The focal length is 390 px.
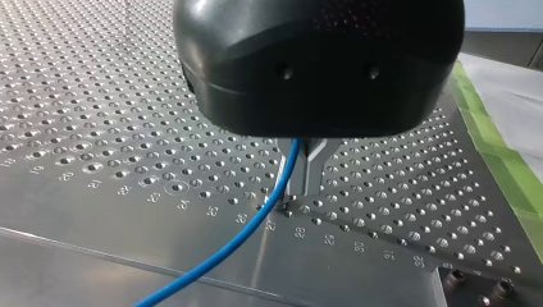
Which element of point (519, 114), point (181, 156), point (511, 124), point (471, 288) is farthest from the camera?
point (519, 114)

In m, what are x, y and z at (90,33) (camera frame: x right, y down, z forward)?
(-0.226, -0.160, 0.475)

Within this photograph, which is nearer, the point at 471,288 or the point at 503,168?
the point at 471,288

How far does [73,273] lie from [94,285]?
14mm

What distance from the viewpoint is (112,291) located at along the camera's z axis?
19.7 centimetres

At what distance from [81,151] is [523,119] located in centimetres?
53.4

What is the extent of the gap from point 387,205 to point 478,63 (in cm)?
55.2

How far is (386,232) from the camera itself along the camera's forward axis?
0.28 meters

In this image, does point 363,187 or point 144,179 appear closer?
point 144,179

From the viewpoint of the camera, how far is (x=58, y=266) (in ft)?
0.67

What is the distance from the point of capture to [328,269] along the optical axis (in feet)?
0.78

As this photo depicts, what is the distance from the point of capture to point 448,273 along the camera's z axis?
0.24 m

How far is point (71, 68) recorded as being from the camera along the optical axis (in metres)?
0.39

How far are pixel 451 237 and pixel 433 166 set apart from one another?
92mm

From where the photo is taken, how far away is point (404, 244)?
0.885ft

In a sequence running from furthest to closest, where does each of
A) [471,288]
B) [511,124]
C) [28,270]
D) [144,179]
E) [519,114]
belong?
[519,114] → [511,124] → [144,179] → [471,288] → [28,270]

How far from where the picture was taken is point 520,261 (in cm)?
27.5

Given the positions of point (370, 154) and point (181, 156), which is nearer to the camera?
point (181, 156)

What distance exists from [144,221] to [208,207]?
0.04 metres

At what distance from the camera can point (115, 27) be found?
1.676 feet

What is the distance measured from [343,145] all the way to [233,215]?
0.15 m

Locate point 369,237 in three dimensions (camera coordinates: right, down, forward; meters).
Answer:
(0.064, 0.049, 0.268)

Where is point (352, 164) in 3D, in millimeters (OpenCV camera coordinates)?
(67, -1, 340)
